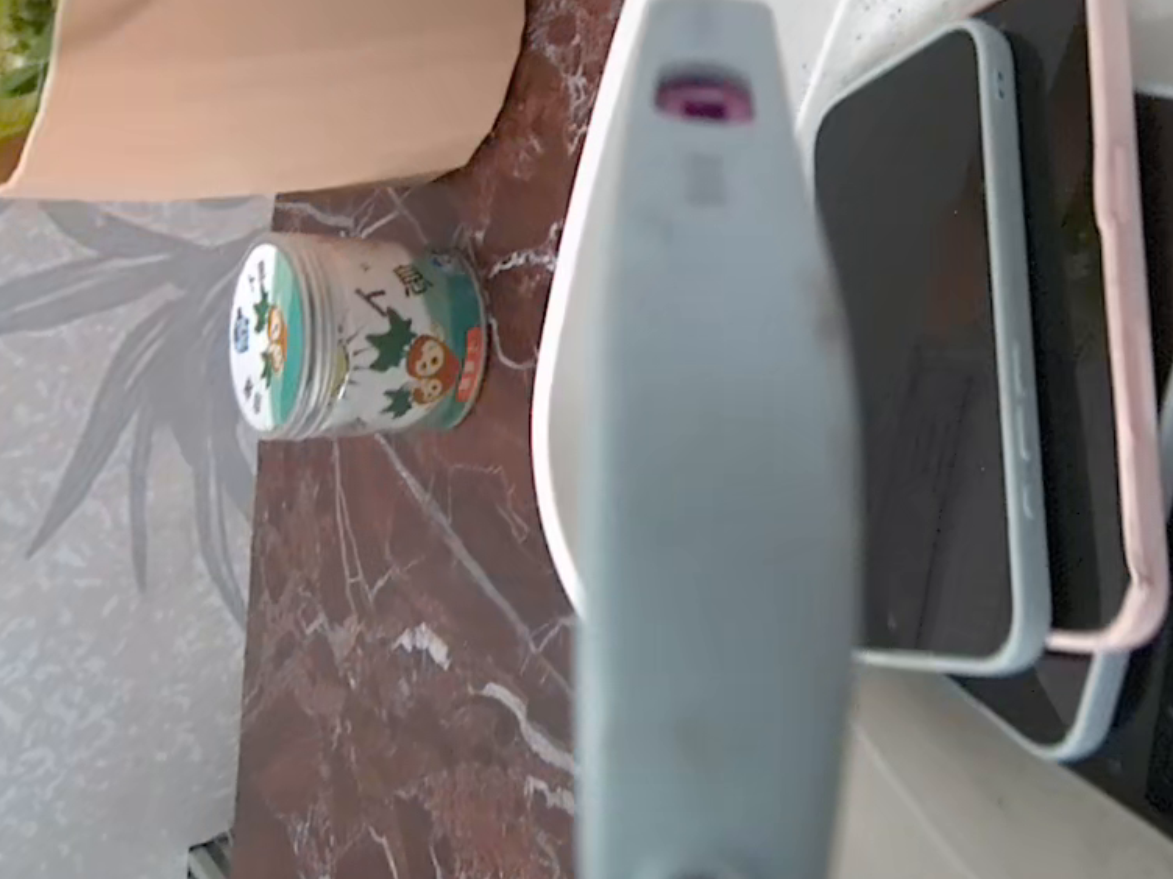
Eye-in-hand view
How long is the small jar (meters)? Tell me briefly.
The object referred to as the small jar is roughly 0.113 meters long.

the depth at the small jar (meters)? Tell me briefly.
From the lens, the small jar is about 0.436 meters away.

